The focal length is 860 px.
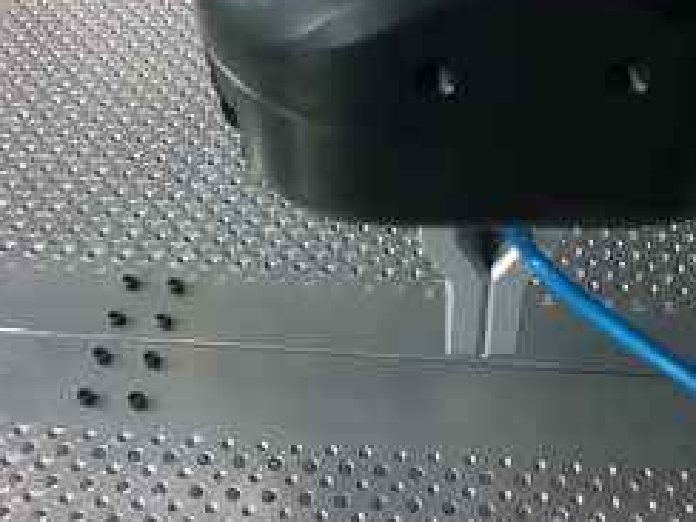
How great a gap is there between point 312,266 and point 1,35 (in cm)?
39.1

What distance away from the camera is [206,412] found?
0.518 metres

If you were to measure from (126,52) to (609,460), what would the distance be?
529mm

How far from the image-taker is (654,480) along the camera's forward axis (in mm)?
473

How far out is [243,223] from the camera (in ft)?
2.045

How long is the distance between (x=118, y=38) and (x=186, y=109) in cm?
12.3

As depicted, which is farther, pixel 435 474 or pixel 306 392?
pixel 306 392

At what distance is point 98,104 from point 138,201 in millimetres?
123

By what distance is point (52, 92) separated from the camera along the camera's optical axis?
733 mm

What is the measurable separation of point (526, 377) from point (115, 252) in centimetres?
29.1

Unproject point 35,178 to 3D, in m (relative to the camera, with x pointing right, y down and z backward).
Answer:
(-0.228, -0.060, -0.664)

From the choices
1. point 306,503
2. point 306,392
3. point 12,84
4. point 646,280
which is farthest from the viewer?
point 12,84

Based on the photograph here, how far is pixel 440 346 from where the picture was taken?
0.543 m

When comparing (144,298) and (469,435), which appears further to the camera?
(144,298)

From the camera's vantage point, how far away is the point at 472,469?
48.4 centimetres

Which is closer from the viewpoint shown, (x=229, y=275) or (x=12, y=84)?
(x=229, y=275)

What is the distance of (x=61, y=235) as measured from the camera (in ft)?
2.043

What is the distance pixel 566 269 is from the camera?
0.586 m

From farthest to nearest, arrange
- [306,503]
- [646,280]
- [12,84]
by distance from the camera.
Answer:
[12,84] > [646,280] > [306,503]

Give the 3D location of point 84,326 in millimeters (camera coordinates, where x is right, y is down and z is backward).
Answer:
(-167, 42, -567)

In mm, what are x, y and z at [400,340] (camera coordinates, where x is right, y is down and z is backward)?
(33, 51, -548)

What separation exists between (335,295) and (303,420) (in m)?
0.098

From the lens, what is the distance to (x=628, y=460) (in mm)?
482
